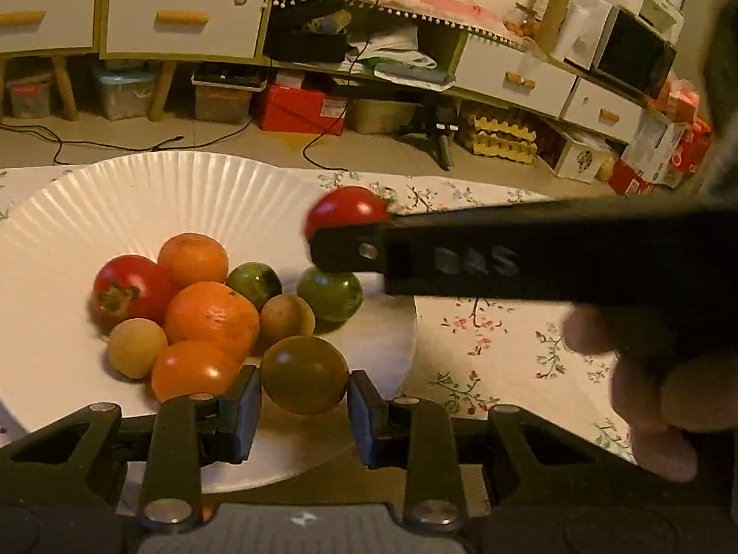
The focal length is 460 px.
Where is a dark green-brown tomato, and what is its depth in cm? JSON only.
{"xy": [305, 373], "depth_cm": 14.6}
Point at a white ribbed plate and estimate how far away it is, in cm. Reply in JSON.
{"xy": [73, 223], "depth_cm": 22.5}
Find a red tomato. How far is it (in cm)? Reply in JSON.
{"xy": [347, 208], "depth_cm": 18.0}
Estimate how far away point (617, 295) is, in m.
0.080
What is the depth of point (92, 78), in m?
1.015
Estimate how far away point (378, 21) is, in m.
1.056
